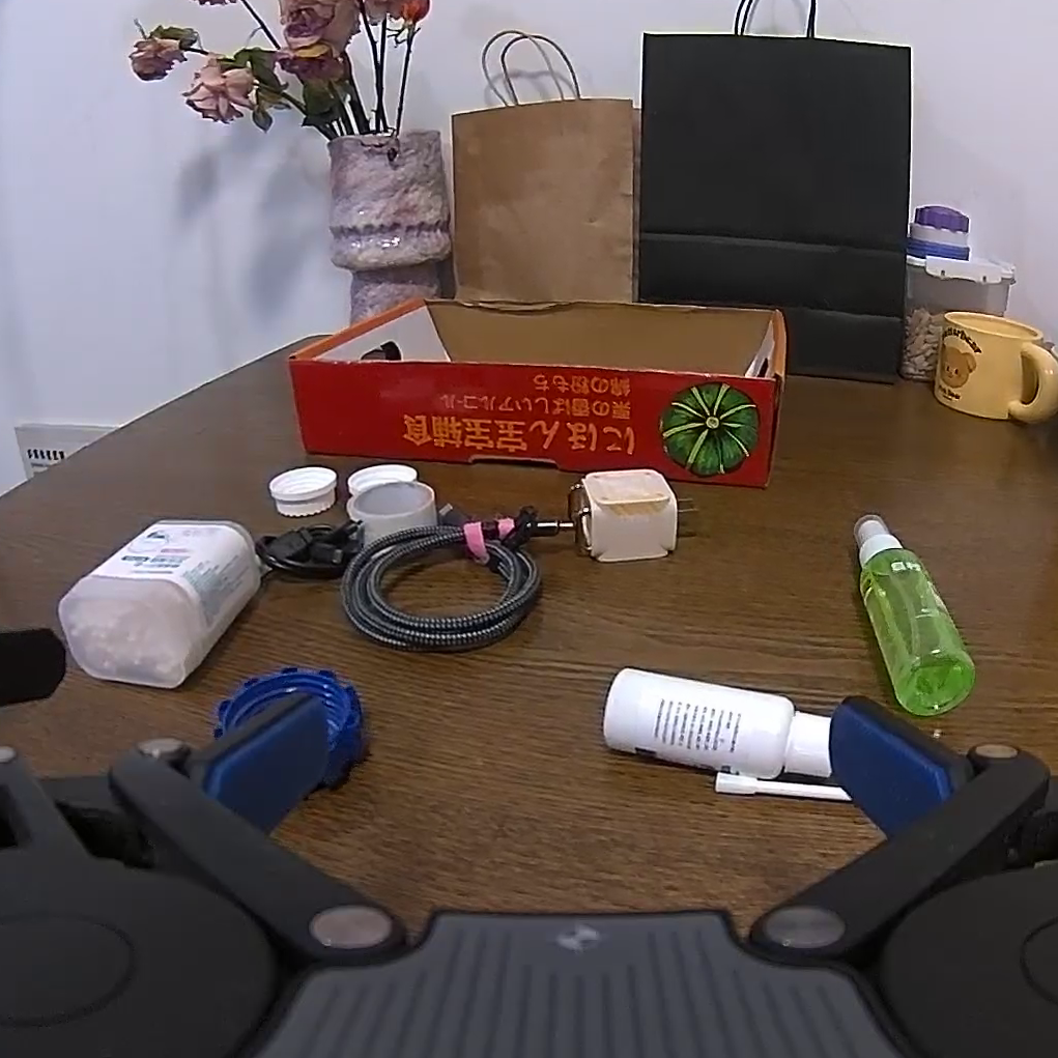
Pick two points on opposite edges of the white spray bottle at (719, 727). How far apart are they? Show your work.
Physical size: about 2.8 cm
Opposite edges: (712, 769), (727, 686)
Size in the image = sqrt((727 - 712)^2 + (769 - 686)^2) = 84 px
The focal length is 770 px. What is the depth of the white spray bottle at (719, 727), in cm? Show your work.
Distance = focal length * physical size / size in the image = 770 * 2.8 / 84 = 25.7 cm
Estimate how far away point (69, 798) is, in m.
0.070
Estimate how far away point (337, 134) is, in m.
0.741
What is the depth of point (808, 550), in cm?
39.8
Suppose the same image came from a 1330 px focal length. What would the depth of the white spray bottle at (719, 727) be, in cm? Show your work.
Distance = focal length * physical size / size in the image = 1330 * 2.8 / 84 = 44.3 cm
